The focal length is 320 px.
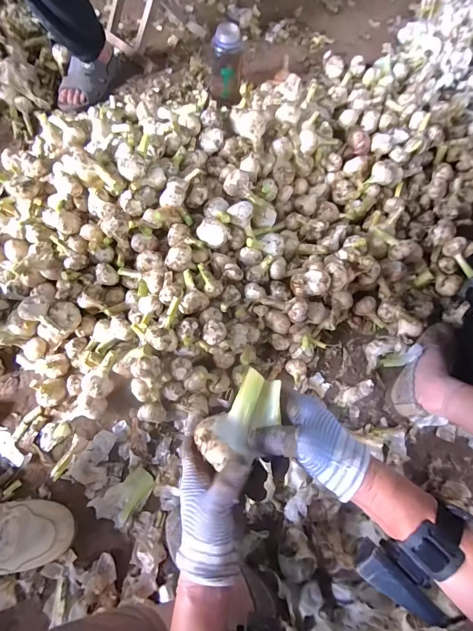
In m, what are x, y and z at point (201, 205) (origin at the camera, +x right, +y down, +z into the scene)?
(-0.078, -0.248, 0.722)

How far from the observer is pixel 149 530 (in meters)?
0.582

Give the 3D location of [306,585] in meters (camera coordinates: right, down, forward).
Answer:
(0.118, 0.450, 0.533)

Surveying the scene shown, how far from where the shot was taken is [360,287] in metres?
0.718

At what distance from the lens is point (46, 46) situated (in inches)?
41.31

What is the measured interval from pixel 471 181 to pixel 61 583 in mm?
1239

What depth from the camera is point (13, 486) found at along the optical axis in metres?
0.601

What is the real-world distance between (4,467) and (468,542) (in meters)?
0.740

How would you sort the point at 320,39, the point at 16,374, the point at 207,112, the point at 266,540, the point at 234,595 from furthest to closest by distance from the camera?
the point at 320,39, the point at 207,112, the point at 16,374, the point at 266,540, the point at 234,595

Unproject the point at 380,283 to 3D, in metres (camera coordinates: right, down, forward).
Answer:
(0.322, -0.071, 0.713)

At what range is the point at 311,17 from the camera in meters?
1.241

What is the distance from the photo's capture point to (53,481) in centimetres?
59.9

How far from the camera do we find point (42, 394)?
2.036 ft

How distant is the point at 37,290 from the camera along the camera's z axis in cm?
70.2

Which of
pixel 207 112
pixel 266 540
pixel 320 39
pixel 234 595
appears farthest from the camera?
pixel 320 39

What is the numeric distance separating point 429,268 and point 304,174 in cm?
38.2

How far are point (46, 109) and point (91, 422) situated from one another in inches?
37.06

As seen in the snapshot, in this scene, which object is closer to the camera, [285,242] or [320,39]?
[285,242]

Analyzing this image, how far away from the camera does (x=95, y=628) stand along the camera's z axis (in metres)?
0.312

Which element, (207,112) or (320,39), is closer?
(207,112)

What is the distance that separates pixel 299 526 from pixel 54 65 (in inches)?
56.67

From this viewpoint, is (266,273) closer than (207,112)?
Yes

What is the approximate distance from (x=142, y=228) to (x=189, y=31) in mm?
954
